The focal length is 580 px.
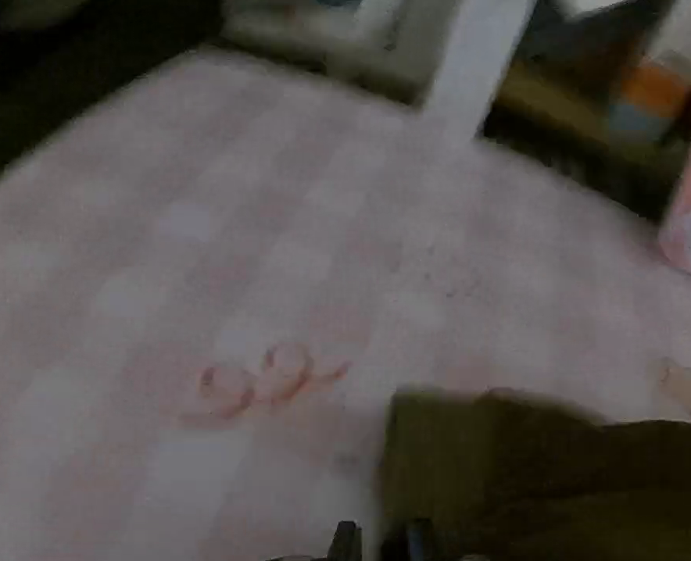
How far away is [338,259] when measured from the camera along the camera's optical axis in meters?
0.279

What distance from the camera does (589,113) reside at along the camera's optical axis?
15.49 inches

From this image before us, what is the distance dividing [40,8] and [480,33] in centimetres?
26.4

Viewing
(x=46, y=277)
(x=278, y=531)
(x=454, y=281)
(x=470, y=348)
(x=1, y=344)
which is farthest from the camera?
(x=454, y=281)

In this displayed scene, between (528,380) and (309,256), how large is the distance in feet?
0.378

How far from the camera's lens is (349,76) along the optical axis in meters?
0.456

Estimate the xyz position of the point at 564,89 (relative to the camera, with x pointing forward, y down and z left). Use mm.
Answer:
(412, -153, -163)

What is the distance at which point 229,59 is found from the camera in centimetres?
43.4

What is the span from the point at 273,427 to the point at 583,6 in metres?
0.297

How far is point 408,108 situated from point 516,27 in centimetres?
10.1

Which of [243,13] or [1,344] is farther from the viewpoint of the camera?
[243,13]

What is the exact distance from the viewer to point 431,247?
0.307m

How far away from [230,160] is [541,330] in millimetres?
190

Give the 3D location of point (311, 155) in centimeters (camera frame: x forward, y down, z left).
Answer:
(34.7, -7.6, 2.1)

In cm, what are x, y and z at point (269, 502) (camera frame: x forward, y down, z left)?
(17.6, 7.0, 2.5)

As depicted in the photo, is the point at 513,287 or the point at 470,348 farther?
the point at 513,287

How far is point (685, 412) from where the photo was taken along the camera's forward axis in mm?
269

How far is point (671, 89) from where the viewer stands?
342 mm

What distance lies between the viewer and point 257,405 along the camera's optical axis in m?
0.204

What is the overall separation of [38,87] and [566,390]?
30.9 cm

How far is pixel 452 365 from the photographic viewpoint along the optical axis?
0.804 feet

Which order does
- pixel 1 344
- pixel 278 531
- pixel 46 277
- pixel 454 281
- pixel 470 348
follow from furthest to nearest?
pixel 454 281, pixel 470 348, pixel 46 277, pixel 1 344, pixel 278 531

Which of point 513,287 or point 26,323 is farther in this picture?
point 513,287
